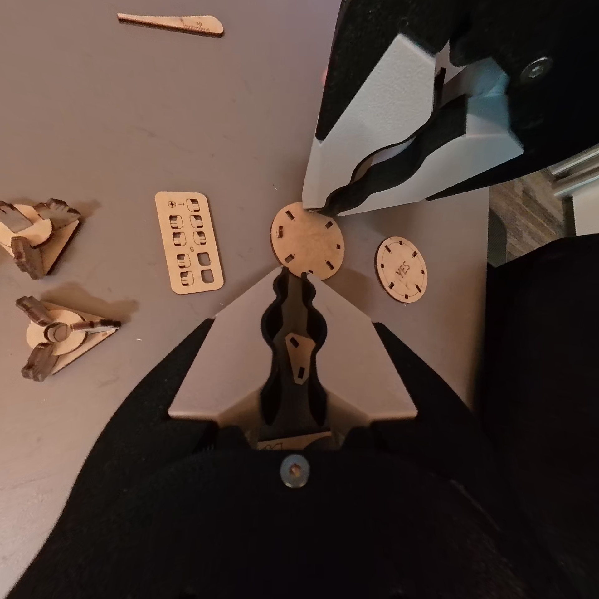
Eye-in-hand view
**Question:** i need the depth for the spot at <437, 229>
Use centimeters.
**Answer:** Roughly 22.6 cm from the viewpoint.

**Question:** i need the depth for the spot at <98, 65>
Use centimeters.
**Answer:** Roughly 12.7 cm from the viewpoint.

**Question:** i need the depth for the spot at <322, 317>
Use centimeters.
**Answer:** Roughly 9.8 cm from the viewpoint.

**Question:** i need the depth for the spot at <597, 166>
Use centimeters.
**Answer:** Roughly 209.5 cm from the viewpoint.

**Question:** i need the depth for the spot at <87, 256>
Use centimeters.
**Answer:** Roughly 11.2 cm from the viewpoint.

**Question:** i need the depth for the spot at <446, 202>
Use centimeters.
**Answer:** Roughly 23.9 cm from the viewpoint.

